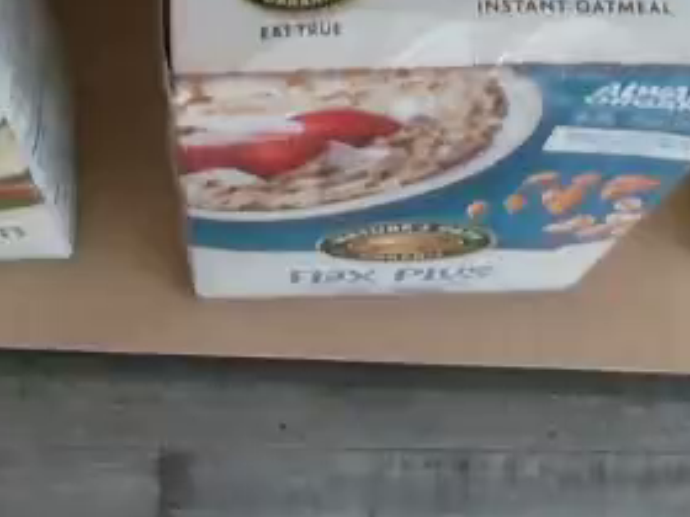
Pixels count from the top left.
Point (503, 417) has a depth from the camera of 571 mm.
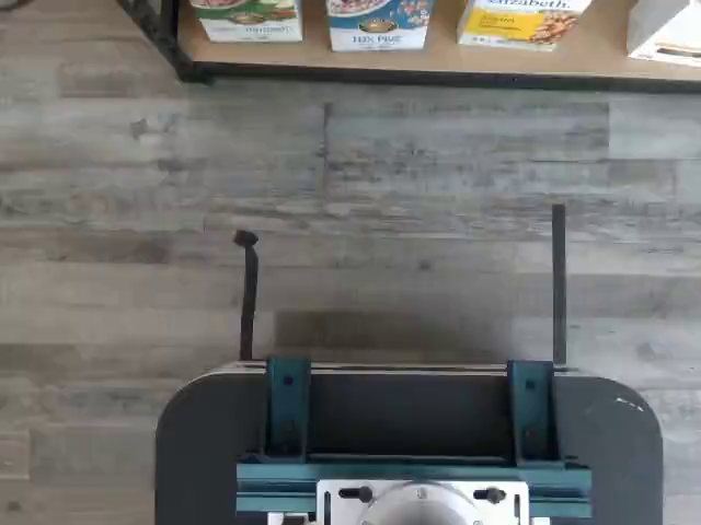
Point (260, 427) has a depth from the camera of 658 mm.
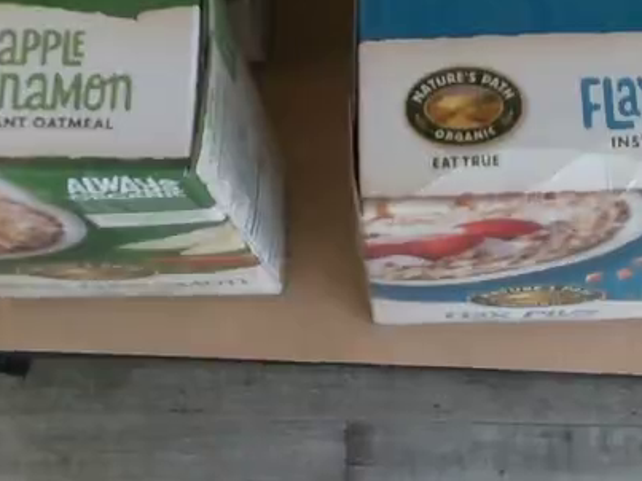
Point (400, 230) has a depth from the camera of 255 mm.
